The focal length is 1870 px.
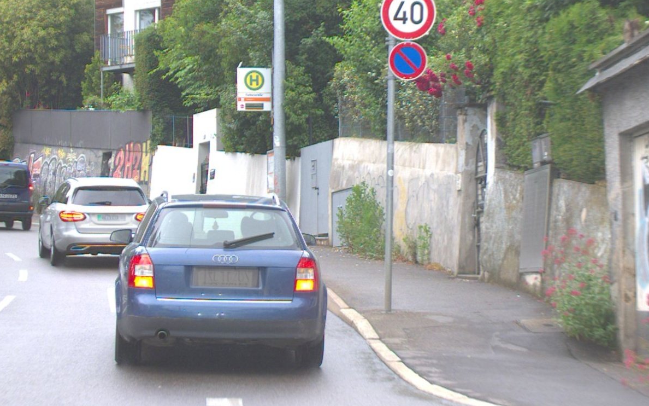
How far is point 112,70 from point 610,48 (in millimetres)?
47018

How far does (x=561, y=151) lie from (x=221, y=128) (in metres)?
25.9

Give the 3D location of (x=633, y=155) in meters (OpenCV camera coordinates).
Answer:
(2.98, -0.46, 18.18)

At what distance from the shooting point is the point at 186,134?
5289cm

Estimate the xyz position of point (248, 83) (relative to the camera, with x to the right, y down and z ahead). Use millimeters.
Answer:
(-1749, -2742, 43232)

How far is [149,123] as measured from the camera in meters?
55.3

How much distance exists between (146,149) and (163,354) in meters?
40.5

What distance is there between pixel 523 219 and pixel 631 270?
5.85m

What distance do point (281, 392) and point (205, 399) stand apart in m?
0.68

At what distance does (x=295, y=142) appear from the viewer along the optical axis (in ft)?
129

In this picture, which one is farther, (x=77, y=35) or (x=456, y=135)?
(x=77, y=35)

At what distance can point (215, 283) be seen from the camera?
46.8 ft

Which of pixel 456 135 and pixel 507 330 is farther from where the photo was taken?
pixel 456 135

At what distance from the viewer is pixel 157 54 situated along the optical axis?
53.6m

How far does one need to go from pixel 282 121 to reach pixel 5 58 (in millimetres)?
27507

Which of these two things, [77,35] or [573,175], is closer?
[573,175]

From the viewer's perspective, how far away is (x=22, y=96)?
67.0 m

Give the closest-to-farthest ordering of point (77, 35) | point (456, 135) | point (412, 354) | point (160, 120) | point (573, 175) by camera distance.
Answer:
1. point (412, 354)
2. point (573, 175)
3. point (456, 135)
4. point (160, 120)
5. point (77, 35)

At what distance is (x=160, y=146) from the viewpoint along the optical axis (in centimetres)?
5400

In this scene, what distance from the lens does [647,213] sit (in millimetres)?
18120

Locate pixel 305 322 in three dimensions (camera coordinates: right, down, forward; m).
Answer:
(-0.15, 0.91, 14.30)

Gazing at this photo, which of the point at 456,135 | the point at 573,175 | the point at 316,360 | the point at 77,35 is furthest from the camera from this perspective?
the point at 77,35

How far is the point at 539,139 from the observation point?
24048 mm
